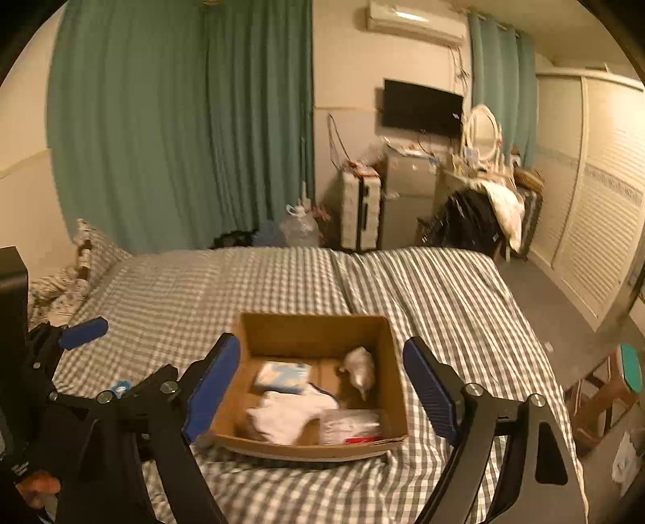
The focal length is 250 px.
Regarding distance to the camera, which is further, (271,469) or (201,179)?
(201,179)

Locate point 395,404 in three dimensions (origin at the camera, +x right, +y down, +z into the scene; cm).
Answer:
(8.8, 16.1, 25.8)

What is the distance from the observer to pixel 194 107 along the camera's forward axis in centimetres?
146.0

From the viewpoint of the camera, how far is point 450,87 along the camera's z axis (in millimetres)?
1487

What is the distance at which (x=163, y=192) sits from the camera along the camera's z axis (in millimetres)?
1252

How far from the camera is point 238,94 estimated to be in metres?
1.64

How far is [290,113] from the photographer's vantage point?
1.77 m

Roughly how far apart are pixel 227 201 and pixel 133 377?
6.703 feet

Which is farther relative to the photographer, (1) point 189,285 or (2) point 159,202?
(2) point 159,202

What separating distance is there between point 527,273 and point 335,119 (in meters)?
2.17

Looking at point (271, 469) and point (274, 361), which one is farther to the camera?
point (274, 361)

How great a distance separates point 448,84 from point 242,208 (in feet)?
7.21

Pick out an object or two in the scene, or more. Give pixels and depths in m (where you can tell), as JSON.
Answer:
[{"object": "checked bed", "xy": [282, 282], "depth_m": 0.548}, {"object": "wardrobe", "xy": [597, 194]}, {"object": "stool", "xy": [613, 383]}, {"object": "blue-white packet", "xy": [284, 377], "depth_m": 0.329}, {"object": "white crumpled bag", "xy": [361, 369], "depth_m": 0.339}, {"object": "open cardboard box", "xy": [393, 363], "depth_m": 0.291}]

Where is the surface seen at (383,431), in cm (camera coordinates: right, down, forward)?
(7.6, 20.1, 25.6)

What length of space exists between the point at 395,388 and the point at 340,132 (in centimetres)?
199.8

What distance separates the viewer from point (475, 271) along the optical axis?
54.0 centimetres

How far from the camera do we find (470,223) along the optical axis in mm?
1022

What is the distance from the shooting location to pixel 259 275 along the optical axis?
0.57 metres
